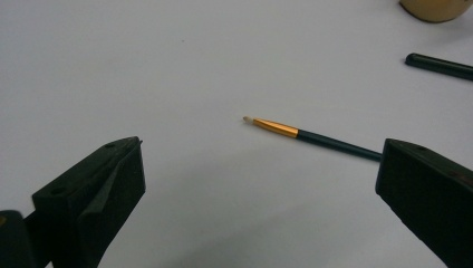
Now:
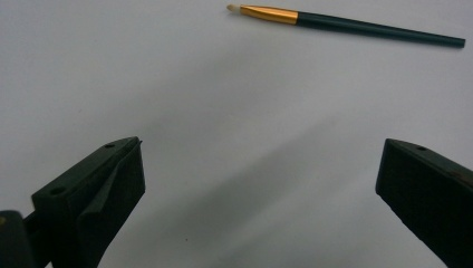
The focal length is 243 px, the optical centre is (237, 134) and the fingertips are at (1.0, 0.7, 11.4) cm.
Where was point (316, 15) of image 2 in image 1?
[312, 133]
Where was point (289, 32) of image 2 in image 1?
[290, 143]
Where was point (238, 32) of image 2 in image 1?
[248, 137]
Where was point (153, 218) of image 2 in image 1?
out of view
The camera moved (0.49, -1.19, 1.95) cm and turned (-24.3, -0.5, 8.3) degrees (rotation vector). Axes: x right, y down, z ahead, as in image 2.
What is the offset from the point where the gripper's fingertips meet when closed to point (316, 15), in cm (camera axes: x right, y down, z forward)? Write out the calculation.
In image 1: (312, 133)
Lens distortion: small
With the camera's turn undone = (312, 133) rotated by (24.3, 0.5, -8.3) degrees = (314, 10)
Disparity in y = 10 − 15 = -5 px, too small to triangulate
Estimated depth ≈ 14.9 cm
Right of the camera = (x − centre x) × depth / focal length = (316 − 237) × 14.9 / 243 = 4.8 cm
Down from the camera = (y − centre y) × depth / focal length = (15 − 134) × 14.9 / 243 = -7.3 cm
Offset = (right, down, depth) − fingertips = (4.8, -7.3, 14.9) − (1.0, 0.7, 11.4) = (3.8, -8.0, 3.5) cm
Would closing now pinch that exact spot? no
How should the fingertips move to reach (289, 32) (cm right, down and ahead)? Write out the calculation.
In image 1: (290, 143)
Lens distortion: small
With the camera's turn undone = (290, 143) rotated by (24.3, 0.5, -8.3) degrees = (290, 26)
Disparity in y = 26 − 32 = -6 px, too small to triangulate
Estimated depth ≈ 15.2 cm
Right of the camera = (x − centre x) × depth / focal length = (289 − 237) × 15.2 / 243 = 3.3 cm
Down from the camera = (y − centre y) × depth / focal length = (32 − 134) × 15.2 / 243 = -6.4 cm
Offset = (right, down, depth) − fingertips = (3.3, -6.4, 15.2) − (1.0, 0.7, 11.4) = (2.3, -7.1, 3.8) cm
Would closing now pinch that exact spot? no
